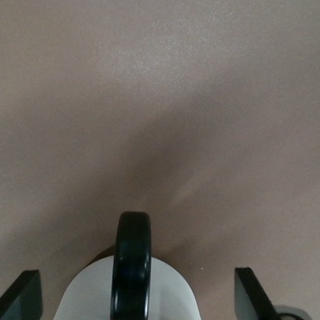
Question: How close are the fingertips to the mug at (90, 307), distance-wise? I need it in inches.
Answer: My estimate: 1.1 in.

